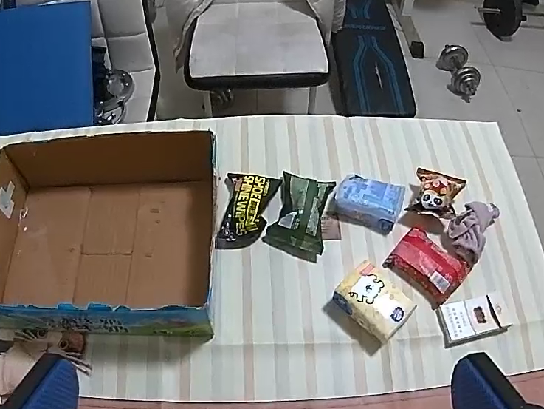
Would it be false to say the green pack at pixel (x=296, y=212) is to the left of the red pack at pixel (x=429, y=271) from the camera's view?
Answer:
no
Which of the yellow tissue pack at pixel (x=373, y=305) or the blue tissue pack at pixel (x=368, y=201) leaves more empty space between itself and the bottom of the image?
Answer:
the blue tissue pack
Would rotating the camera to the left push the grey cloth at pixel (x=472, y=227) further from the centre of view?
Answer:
yes
